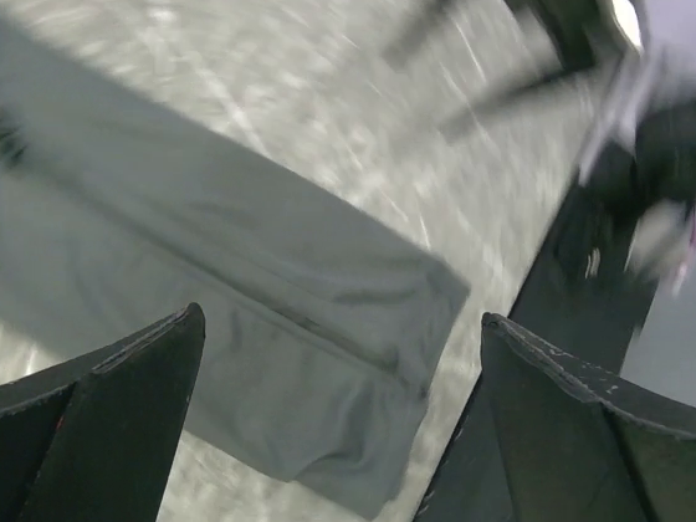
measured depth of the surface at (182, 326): 13.4 cm
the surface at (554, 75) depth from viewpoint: 25.5 cm
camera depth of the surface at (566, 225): 48.9 cm
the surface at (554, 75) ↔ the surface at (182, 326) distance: 22.9 cm
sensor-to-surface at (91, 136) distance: 40.9 cm
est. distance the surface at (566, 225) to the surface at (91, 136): 44.9 cm
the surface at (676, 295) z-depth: 50.0 cm
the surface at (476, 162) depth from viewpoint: 49.7 cm
